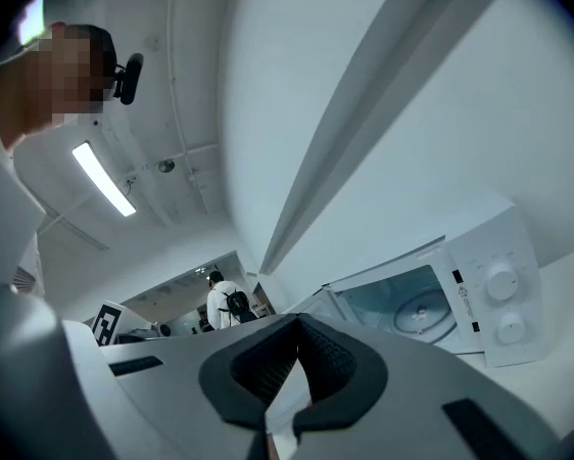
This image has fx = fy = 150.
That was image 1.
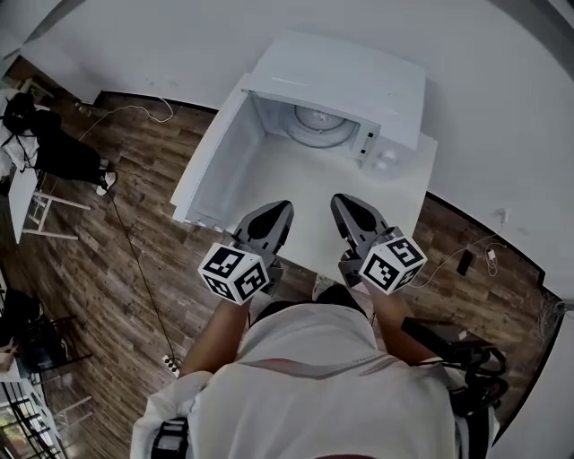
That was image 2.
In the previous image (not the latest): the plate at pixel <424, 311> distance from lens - 1 ft
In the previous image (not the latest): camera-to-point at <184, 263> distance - 9 ft
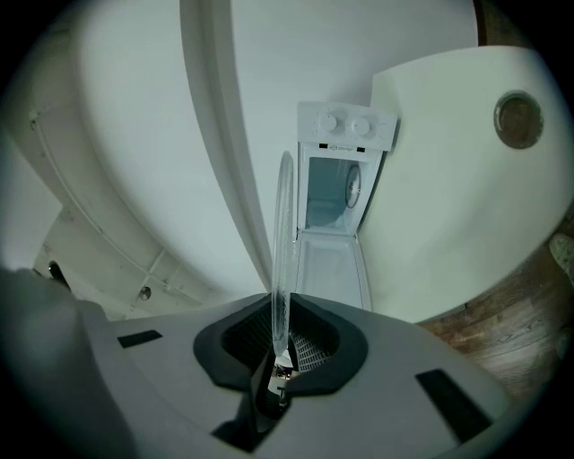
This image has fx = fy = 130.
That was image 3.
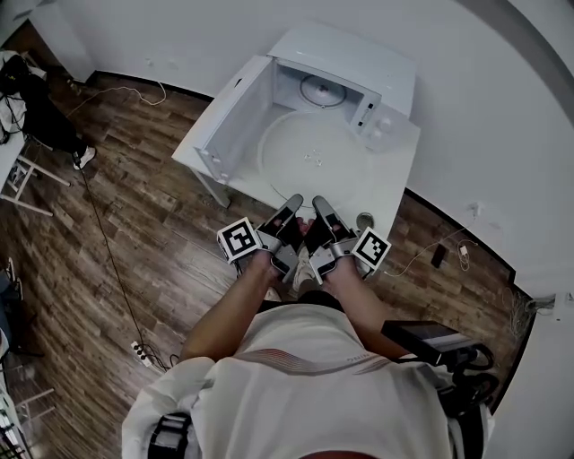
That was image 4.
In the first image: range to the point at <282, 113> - 2 ft
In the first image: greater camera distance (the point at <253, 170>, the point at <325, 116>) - the point at <253, 170>
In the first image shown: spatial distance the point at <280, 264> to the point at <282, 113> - 6 ft
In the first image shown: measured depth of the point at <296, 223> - 4 ft
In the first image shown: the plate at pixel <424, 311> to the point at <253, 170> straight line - 4 ft
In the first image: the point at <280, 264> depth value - 7 ft
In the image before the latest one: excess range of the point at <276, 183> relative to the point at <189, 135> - 1 ft
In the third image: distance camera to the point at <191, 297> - 8 ft
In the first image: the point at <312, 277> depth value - 5 ft
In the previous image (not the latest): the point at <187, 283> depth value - 7 ft
